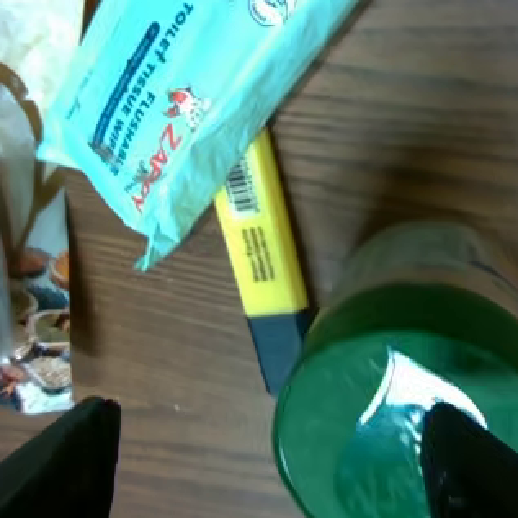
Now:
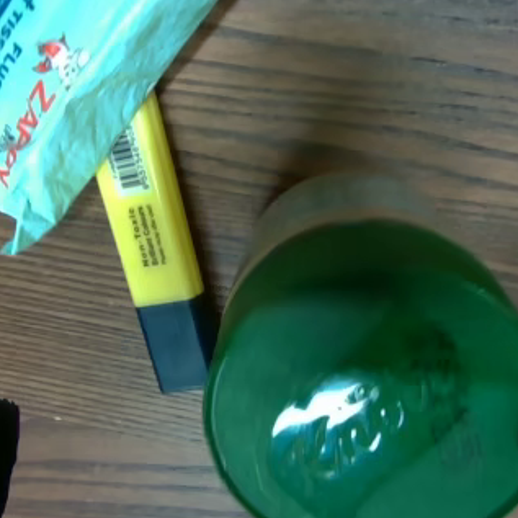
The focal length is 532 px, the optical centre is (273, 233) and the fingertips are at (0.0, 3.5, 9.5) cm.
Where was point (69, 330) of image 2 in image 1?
[188, 332]
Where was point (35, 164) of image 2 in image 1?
[164, 194]
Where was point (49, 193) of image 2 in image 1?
[175, 218]
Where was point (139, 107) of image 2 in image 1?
[252, 140]
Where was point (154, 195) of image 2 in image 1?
[264, 217]
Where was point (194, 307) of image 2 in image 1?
[299, 320]
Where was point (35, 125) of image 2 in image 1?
[165, 161]
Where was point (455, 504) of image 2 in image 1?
out of view
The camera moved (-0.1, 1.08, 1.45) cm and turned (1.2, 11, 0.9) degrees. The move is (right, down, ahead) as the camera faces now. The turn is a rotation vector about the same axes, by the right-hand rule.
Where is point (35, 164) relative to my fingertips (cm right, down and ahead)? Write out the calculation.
Match in image 1: (164, 194)
Lens distortion: small
Corrected for the turn = (164, 194) rotated by (-1.2, -11, -0.9) degrees = (51, 206)
Disparity in y = 206 - 164 = 42 px
Pixels from centre = 206 - 233 = -27 px
Depth = (focal length * move down - pixels from centre * move ahead) / disparity = (532 * 1.08 - (-27) * 1.45) / 42 = (574.56 - (-39.15)) / 42 = 613.71 / 42 = 14.6 cm
Right of the camera = (x - centre x) * depth / focal length = (35 - 273) * 14.6 / 532 = -6.5 cm
Down from the camera = (y - centre y) * depth / focal length = (164 - 233) * 14.6 / 532 = -1.9 cm
From the fingertips = (right, down, depth) - fingertips = (-6.5, -1.9, 14.6) - (0.0, 3.5, 9.5) = (-6.5, -5.4, 5.1) cm
Is that point where the fingertips would close? no
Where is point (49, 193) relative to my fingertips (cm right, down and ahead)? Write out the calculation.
Match in image 1: (175, 218)
Lens distortion: small
Corrected for the turn = (175, 218) rotated by (-1.2, -11, -0.9) degrees = (64, 231)
Disparity in y = 231 - 193 = 38 px
Pixels from centre = 231 - 233 = -2 px
Depth = (focal length * move down - pixels from centre * move ahead) / disparity = (532 * 1.08 - (-2) * 1.45) / 38 = (574.56 - (-2.9)) / 38 = 577.46 / 38 = 15.2 cm
Right of the camera = (x - centre x) * depth / focal length = (49 - 273) * 15.2 / 532 = -6.4 cm
Down from the camera = (y - centre y) * depth / focal length = (193 - 233) * 15.2 / 532 = -1.1 cm
From the fingertips = (right, down, depth) - fingertips = (-6.4, -1.1, 15.2) - (0.0, 3.5, 9.5) = (-6.4, -4.6, 5.7) cm
Is that point where the fingertips would close? no
